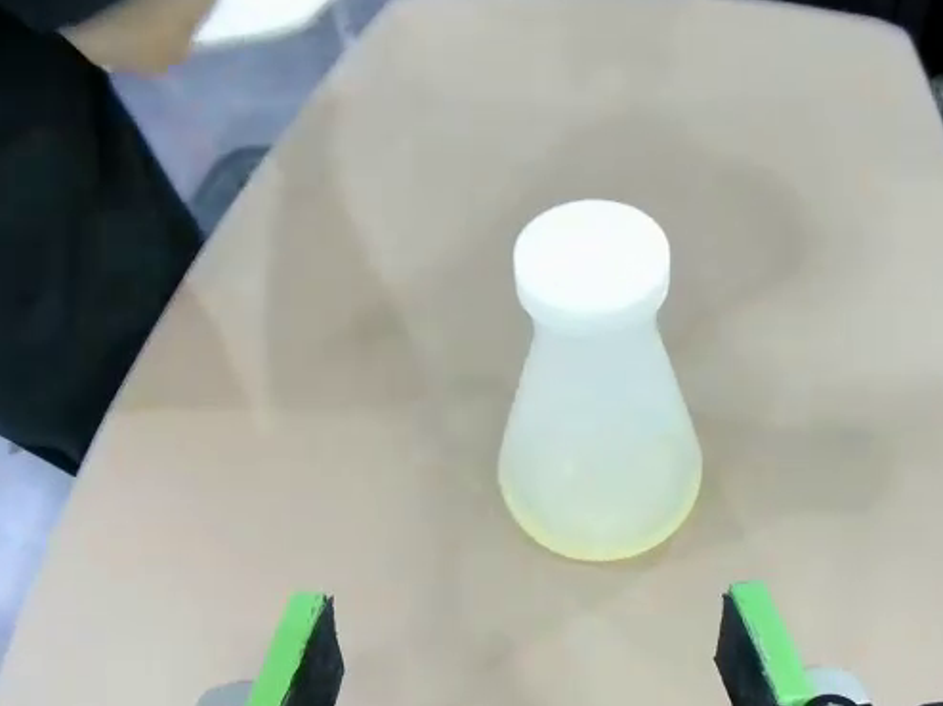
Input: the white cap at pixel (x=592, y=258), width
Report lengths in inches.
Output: 1.9 in
